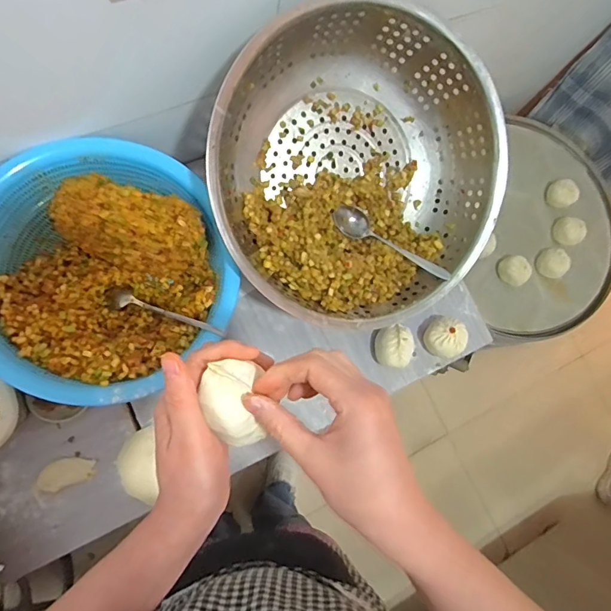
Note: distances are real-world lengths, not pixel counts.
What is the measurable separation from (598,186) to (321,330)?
0.92 meters

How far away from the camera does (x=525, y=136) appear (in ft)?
3.76

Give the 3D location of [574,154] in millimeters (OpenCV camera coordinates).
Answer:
(693, -388, 1170)

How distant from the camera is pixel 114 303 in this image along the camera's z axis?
62.2 cm

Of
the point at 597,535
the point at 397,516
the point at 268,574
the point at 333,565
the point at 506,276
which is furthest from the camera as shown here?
the point at 597,535

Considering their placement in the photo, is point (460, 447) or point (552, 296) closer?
point (552, 296)

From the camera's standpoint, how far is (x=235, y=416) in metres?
0.32

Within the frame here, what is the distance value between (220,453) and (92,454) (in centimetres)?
40.2

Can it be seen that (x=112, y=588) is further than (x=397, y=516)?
Yes

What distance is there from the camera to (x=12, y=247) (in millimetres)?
584

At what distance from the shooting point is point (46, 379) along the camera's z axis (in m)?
0.53

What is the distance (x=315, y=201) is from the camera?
0.65 metres

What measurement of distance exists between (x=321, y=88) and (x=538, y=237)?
0.75 m

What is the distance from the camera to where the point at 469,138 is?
2.144ft

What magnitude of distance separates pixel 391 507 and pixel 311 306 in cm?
37.0

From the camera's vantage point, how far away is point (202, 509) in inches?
12.19

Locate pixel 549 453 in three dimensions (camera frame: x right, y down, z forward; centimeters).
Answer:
(85.9, 52.1, 160.0)

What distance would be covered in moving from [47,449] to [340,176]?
1.848 feet

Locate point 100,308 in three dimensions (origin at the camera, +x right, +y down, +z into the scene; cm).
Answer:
(-27.7, 0.4, 61.3)

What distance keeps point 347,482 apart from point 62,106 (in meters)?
0.57

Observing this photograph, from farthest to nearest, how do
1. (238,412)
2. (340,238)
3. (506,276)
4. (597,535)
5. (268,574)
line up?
(597,535)
(506,276)
(340,238)
(268,574)
(238,412)

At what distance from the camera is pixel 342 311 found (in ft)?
2.08
